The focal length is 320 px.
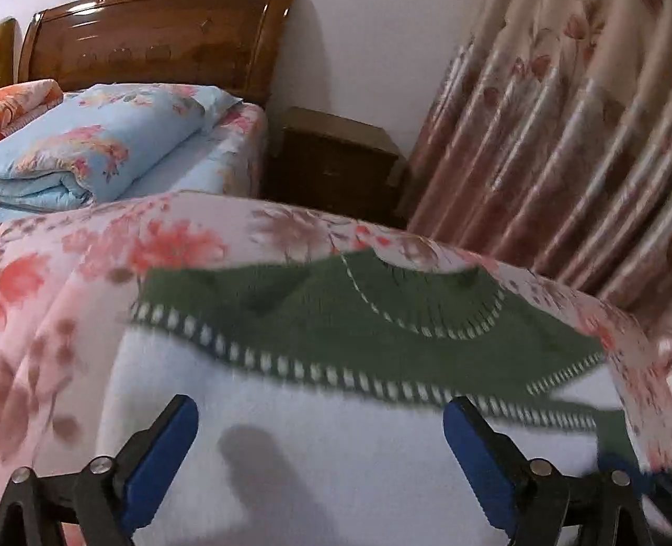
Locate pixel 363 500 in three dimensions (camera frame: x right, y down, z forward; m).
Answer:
(0.013, 0.097, 0.113)

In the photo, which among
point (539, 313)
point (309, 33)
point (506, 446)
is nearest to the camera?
point (506, 446)

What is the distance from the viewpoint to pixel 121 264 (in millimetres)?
192

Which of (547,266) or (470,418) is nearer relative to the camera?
(470,418)

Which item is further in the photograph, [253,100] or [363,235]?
[253,100]

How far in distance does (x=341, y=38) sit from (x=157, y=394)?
1549mm

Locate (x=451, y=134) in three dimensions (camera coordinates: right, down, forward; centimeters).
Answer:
(47.0, -56.9, 116.5)

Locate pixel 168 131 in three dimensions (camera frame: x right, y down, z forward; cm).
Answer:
(-41.5, -37.2, 67.9)

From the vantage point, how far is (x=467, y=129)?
1.038 metres

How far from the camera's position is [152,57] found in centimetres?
102.5

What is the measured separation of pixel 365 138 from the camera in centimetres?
128.6

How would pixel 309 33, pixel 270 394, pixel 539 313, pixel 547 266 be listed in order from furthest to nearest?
1. pixel 309 33
2. pixel 547 266
3. pixel 539 313
4. pixel 270 394

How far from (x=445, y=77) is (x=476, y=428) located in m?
1.558

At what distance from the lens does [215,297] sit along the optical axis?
176 mm

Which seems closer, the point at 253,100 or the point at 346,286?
the point at 346,286

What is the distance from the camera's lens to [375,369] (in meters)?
0.180

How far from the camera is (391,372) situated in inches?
7.14

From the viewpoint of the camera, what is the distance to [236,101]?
1117 millimetres

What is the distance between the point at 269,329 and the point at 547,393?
213 millimetres

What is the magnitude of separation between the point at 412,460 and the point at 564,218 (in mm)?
704

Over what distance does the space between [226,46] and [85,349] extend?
143.0 centimetres

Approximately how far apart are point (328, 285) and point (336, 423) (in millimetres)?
100

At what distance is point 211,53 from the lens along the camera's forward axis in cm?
108.5
